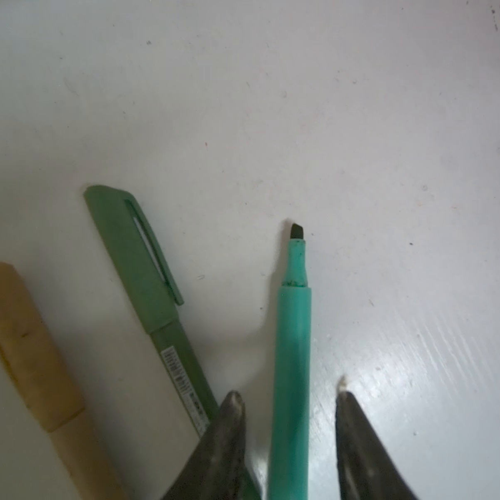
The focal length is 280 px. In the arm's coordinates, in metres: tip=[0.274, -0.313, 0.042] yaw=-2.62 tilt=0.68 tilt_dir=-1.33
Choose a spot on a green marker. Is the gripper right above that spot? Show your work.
Green marker: at (291, 346)
Spot straight below the gripper: (282, 392)
Error right in the picture ≈ 0.004 m
Error up in the picture ≈ 0.016 m
Picture right, in the arm's axes = (cos(yaw), sin(yaw)) = (cos(-2.62), sin(-2.62)) = (-0.867, -0.498)
Picture up, in the arm's axes = (-sin(yaw), cos(yaw)) = (0.498, -0.867)
Move = error right × picture right + error up × picture up = 0.004 × (-0.867, -0.498) + 0.016 × (0.498, -0.867) = (0.004, -0.016) m
Target = tip + move = (0.274, -0.313) + (0.004, -0.016) = (0.278, -0.329) m
Length of the move = √(0.004² + (-0.016)²) = 0.016 m
Lined up (within 0.02 m)? 0.016 < 0.02, so yes
